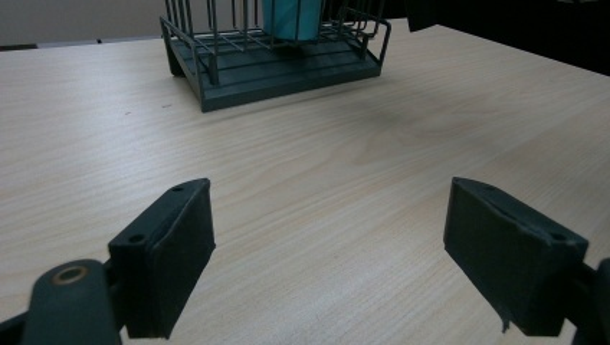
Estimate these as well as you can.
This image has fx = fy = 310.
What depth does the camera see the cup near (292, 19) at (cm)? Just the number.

32.8

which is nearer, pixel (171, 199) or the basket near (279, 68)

pixel (171, 199)

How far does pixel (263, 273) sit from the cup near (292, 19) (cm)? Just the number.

27.1

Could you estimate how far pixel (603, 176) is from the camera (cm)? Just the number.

26.7

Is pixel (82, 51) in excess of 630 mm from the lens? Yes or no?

No.

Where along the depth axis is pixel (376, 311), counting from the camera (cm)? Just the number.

15.2

